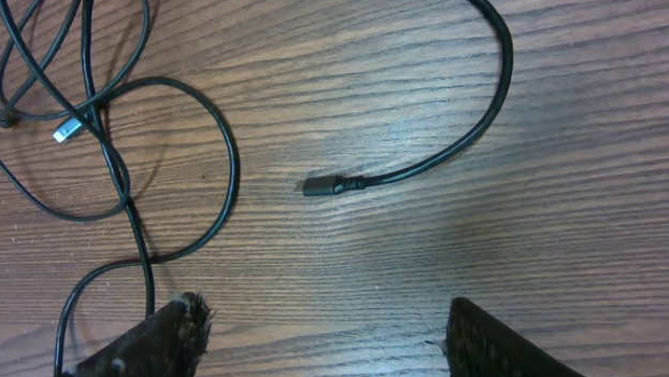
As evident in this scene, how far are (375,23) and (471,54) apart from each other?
0.172 ft

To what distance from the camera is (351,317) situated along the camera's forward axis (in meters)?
0.203

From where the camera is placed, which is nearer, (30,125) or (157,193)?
(157,193)

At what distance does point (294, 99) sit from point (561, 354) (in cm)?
19.4

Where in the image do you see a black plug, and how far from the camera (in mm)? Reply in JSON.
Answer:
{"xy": [318, 187], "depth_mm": 199}

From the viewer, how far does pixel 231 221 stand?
0.718 feet

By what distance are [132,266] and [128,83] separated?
0.126 meters

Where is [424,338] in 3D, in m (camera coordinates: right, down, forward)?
(0.049, 0.083, 0.192)

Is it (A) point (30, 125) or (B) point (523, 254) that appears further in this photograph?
(A) point (30, 125)

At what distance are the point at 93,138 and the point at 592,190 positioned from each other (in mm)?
306

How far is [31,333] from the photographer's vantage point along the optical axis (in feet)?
0.908

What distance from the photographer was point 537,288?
0.575ft

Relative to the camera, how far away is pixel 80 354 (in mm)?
265

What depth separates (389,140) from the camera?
0.619 ft

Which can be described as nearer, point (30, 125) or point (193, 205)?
point (193, 205)

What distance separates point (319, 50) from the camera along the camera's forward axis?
0.639ft

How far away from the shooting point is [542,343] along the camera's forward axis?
0.177 metres

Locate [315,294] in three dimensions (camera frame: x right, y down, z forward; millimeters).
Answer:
(-11, 63, 208)
